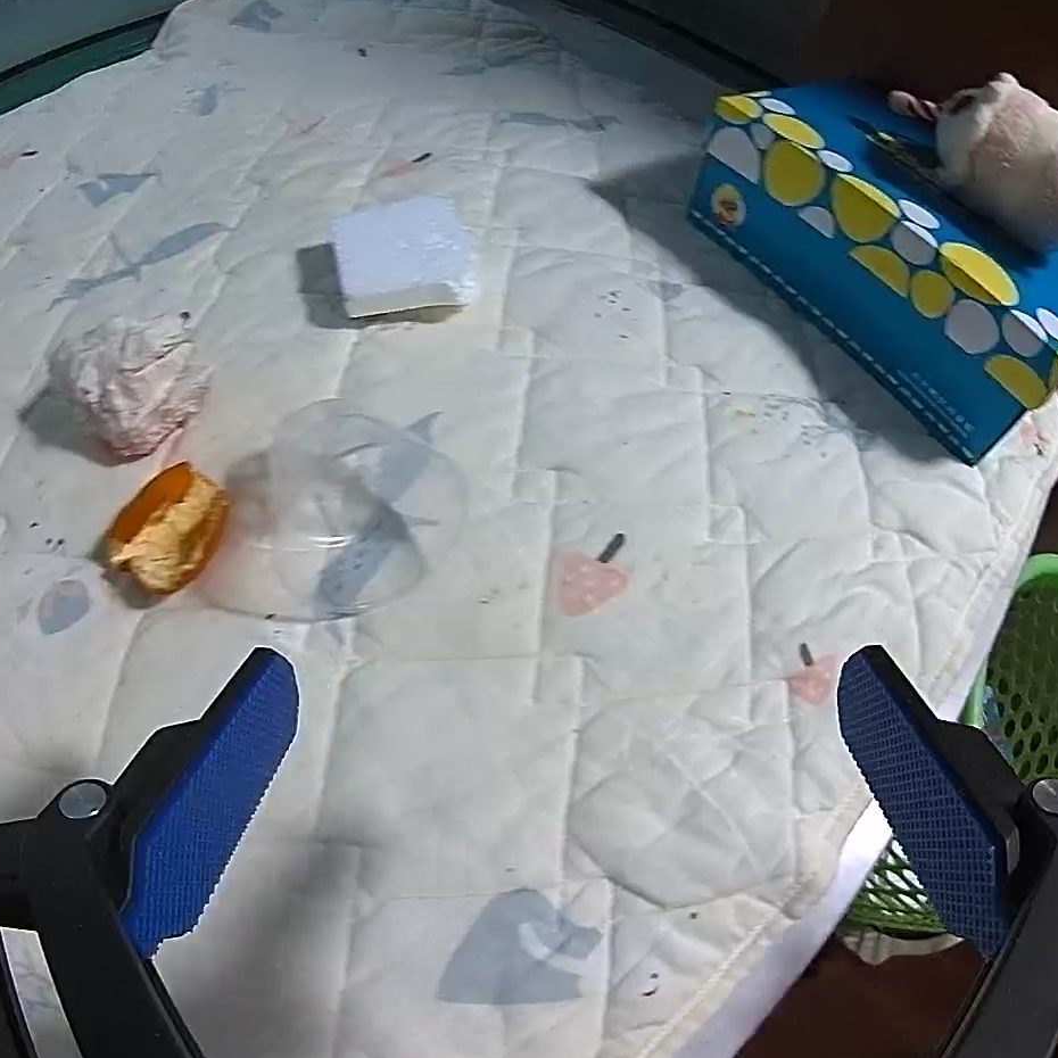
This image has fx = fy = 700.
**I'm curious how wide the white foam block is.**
0.061 meters.

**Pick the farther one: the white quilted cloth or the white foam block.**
The white foam block.

